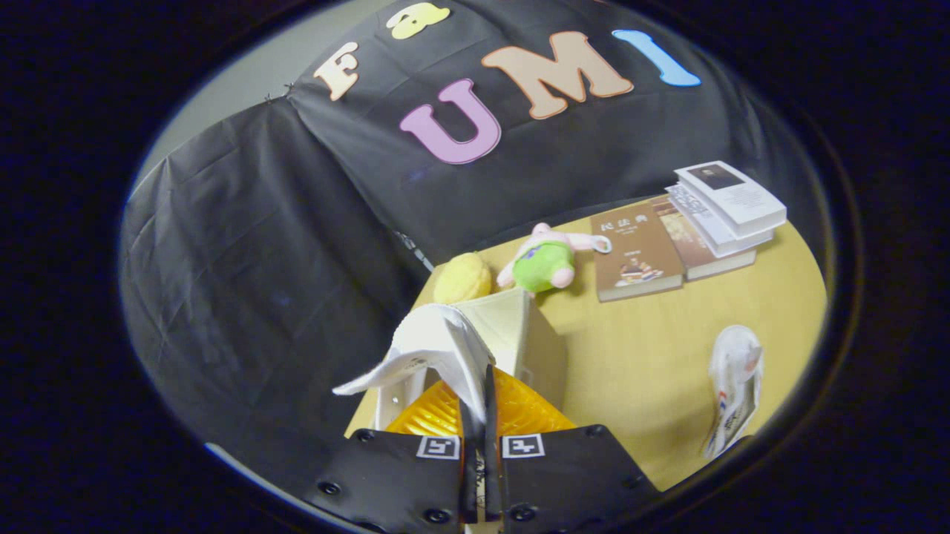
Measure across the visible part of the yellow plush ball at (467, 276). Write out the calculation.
Real span ~ 15.3 cm
Edges: (435, 283), (490, 272)
Span in pixels = sqrt((490 - 435)**2 + (283 - 272)**2) = 56 px
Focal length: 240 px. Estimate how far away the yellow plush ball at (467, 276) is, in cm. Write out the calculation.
Depth = focal length * real span / span in pixels = 240 * 15.3 / 56 = 65.6 cm
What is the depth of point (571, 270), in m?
0.420
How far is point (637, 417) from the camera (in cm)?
22.1
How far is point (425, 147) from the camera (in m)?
0.732
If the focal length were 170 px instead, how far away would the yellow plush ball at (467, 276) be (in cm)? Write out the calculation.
Depth = focal length * real span / span in pixels = 170 * 15.3 / 56 = 46.4 cm
